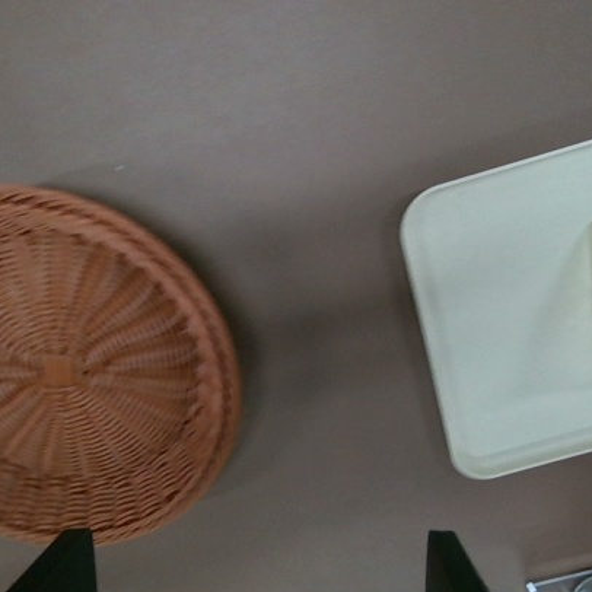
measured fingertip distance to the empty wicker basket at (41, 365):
14.2 inches
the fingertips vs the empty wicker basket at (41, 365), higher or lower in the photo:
lower
